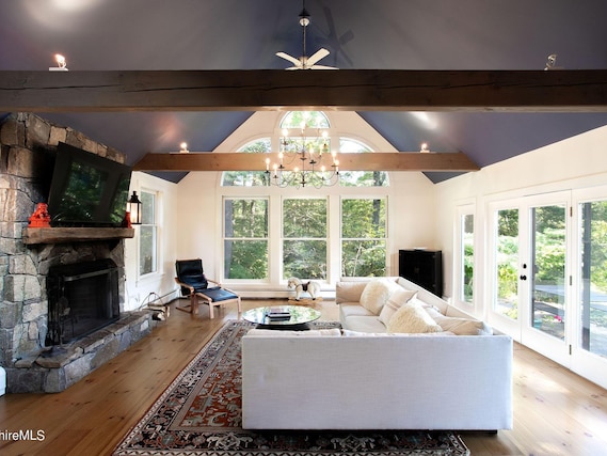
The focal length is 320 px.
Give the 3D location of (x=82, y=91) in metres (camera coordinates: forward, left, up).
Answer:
(2.31, 1.57, 0.97)

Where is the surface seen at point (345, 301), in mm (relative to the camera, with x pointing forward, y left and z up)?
(4653, -598, -1058)

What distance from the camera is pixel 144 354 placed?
3714mm

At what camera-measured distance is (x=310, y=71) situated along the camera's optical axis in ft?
7.69

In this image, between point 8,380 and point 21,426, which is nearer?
point 21,426

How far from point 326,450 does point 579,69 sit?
317 cm

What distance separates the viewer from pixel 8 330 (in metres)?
2.81

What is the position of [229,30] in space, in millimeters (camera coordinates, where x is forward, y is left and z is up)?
(3680, 836, 2240)

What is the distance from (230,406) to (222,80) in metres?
2.49

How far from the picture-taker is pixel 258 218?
6747 millimetres

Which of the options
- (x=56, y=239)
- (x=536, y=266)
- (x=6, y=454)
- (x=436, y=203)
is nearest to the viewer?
(x=6, y=454)

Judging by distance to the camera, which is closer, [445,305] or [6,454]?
[6,454]

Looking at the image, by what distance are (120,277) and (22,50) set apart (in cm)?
288

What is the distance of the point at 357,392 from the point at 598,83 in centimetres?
269

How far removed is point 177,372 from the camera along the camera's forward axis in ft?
10.6

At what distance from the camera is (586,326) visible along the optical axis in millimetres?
3203

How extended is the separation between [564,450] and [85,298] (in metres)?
4.45

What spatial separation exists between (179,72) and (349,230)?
4.91 metres

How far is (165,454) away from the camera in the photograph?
204 centimetres

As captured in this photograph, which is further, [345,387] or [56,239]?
[56,239]

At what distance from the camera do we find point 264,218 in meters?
6.74

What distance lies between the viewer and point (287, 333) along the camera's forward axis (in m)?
2.21

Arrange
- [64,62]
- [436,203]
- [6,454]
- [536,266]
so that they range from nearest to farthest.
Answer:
[6,454]
[64,62]
[536,266]
[436,203]
